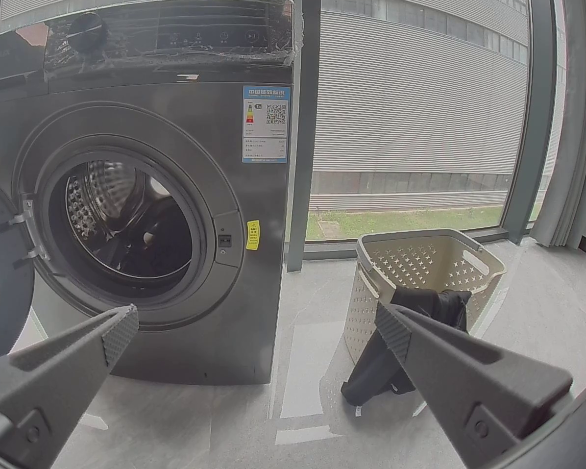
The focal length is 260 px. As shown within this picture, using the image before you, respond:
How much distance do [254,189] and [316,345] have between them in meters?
0.610

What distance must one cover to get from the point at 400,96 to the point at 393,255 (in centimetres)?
70.8

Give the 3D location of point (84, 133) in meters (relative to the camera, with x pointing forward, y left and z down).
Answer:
(0.283, 0.314, -0.141)

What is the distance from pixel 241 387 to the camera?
0.644m

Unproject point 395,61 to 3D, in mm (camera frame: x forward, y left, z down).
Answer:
(906, -470, -708)

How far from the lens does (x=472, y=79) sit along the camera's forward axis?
101.2 cm

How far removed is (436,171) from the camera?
1212mm

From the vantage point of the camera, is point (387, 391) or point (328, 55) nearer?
point (387, 391)

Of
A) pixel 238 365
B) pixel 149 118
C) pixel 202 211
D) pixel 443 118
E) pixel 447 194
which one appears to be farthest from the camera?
pixel 447 194

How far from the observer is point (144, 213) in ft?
1.677

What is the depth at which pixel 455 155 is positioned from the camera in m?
1.192

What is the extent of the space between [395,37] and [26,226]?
4.506ft

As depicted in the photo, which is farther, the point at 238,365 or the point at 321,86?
the point at 321,86

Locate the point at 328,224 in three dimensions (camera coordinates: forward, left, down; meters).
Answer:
(1.220, -0.169, -0.047)

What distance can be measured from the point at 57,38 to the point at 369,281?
0.777 m

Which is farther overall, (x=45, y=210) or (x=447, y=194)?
(x=447, y=194)

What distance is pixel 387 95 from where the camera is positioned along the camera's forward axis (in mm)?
976

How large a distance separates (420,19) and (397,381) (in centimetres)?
133.1

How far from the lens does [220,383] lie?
62.0 cm

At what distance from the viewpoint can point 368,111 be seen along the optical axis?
3.264 feet

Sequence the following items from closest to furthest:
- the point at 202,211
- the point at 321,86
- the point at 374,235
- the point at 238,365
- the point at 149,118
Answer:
the point at 149,118 → the point at 202,211 → the point at 238,365 → the point at 374,235 → the point at 321,86

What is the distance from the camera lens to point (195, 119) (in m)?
0.306

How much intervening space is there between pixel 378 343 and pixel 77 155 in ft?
2.241
